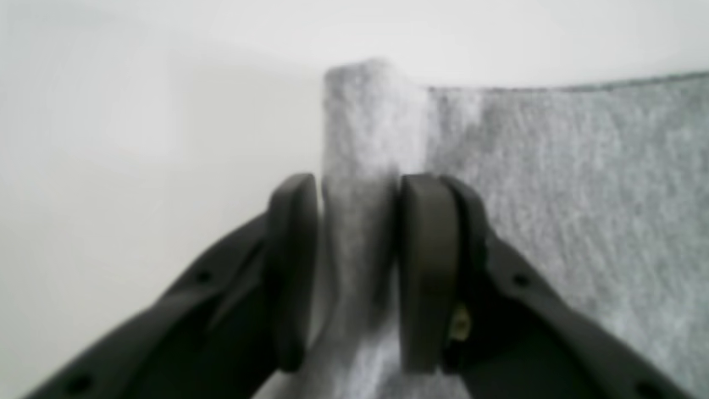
Range to pixel column 556, row 388? I need it in meters.
0.069 metres
Find the distance between pixel column 615, row 9 and the white table at column 25, row 141. I need it in meters.
0.220 metres
How far away does the white table at column 25, row 141 sit from the point where this was shot? I need it in meters.
0.163 metres
Tell me the distance from the viewpoint to pixel column 31, row 155. I need it in meters.
0.162 metres
please estimate depth for pixel column 660, row 77
I need it in meters.
0.175 metres
How much distance separates the camera from pixel column 504, row 28? I need it in meters.
0.176 metres
Depth of pixel column 615, row 9 from the viewer? I need it in meters.
0.179 metres
Depth to pixel column 258, row 151, please. I need it in meters.
0.163 metres
